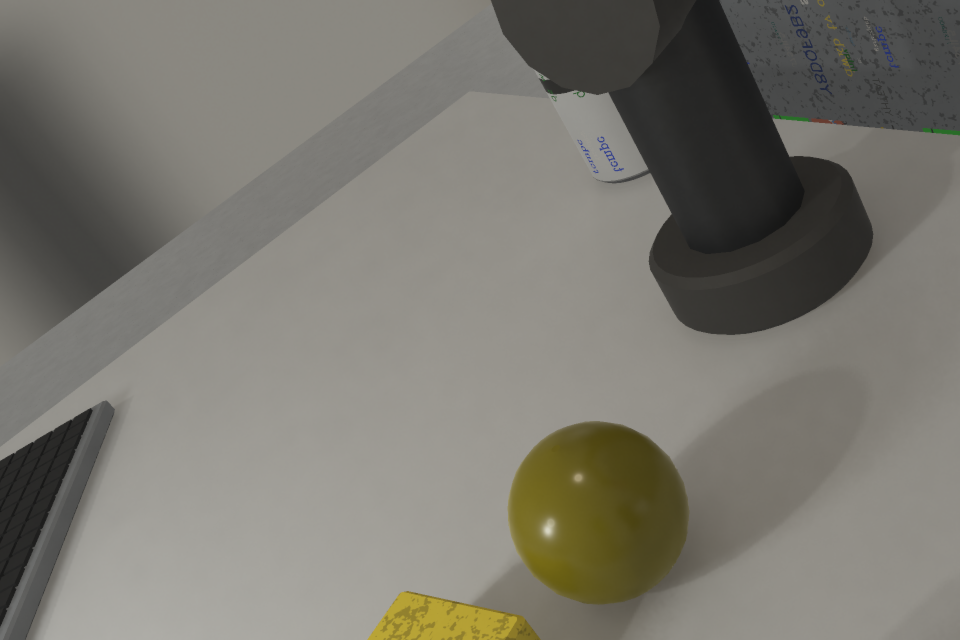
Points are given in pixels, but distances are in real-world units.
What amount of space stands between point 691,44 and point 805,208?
0.098 metres

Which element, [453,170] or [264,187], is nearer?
[453,170]

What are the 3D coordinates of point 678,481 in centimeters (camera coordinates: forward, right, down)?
(37.8, 7.1, 5.8)

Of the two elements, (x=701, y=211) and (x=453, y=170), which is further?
(x=453, y=170)

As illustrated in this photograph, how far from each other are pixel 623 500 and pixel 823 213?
0.185 metres

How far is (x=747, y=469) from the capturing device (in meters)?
0.417

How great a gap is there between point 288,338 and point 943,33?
57.9 cm

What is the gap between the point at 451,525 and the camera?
0.490 meters

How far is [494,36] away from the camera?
4.509 metres

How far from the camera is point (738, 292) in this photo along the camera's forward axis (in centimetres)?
46.9

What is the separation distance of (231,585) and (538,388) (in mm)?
190

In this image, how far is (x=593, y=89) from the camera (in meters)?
0.443

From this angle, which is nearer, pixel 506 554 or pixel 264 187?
pixel 506 554

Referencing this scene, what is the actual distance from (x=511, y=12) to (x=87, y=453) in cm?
50.6

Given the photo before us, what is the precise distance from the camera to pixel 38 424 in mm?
921

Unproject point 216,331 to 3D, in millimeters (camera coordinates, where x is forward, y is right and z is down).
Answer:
(871, -218, 10)

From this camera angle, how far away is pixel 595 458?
36.6 centimetres

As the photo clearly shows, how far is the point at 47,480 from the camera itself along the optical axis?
75.5cm

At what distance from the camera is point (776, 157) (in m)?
0.468

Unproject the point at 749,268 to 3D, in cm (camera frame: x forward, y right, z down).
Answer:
(46.4, 11.9, -2.3)

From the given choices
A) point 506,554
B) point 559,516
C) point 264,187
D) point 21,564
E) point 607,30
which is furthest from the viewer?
point 264,187

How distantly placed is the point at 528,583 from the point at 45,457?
503mm

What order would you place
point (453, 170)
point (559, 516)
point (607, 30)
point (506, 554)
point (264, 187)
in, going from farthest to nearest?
point (264, 187), point (453, 170), point (506, 554), point (607, 30), point (559, 516)
